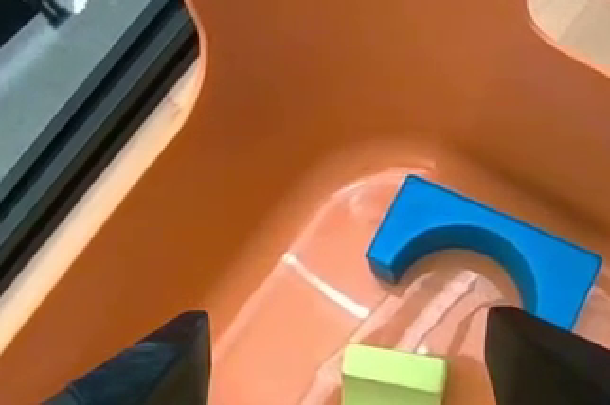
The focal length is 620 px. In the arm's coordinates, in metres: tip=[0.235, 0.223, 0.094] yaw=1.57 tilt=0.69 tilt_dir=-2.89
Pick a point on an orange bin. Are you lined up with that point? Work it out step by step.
Orange bin: pixel (438, 103)
Going straight down, the gripper lands at: (374, 379)
Gap right in the image ≈ 0.024 m
Gap up in the image ≈ 0.079 m
Image right, in the arm's axes = (cos(yaw), sin(yaw)) = (cos(1.57), sin(1.57)) = (0.001, 1.000)
Image up, in the arm's axes = (-sin(yaw), cos(yaw)) = (-1.000, 0.001)
Move = gap right × image right + gap up × image up = 0.024 × (0.001, 1.000) + 0.079 × (-1.000, 0.001) = (-0.079, 0.024) m
Goal = tip + move = (0.235, 0.223) + (-0.079, 0.024) = (0.156, 0.247) m
Distance to move = √((-0.079)² + 0.024²) = 0.083 m
Lined up (within 0.02 m)? 0.083 ≥ 0.02, so no
